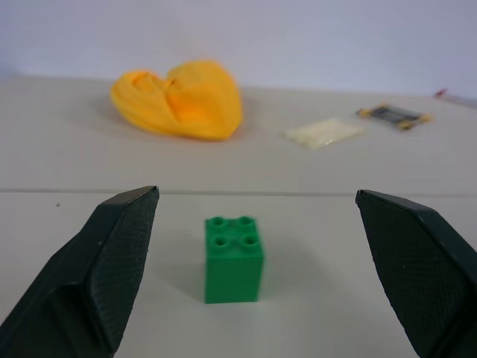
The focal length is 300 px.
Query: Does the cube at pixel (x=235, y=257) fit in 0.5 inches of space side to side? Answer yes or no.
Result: No
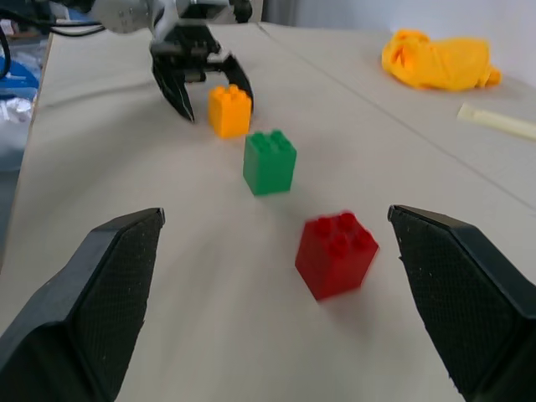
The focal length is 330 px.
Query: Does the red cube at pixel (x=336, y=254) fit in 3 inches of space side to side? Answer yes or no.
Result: Yes
